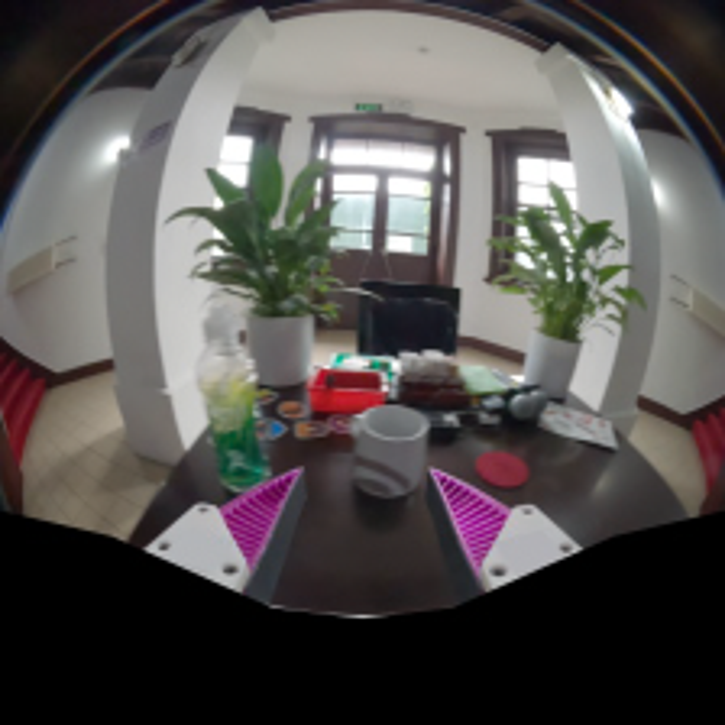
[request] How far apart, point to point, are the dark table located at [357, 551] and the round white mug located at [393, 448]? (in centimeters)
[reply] About 11.2 centimeters
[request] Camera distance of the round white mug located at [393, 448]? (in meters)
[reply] About 0.273 meters
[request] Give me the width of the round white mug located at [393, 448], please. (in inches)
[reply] About 3.0 inches
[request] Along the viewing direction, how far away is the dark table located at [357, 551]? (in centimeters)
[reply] About 22.6 centimeters
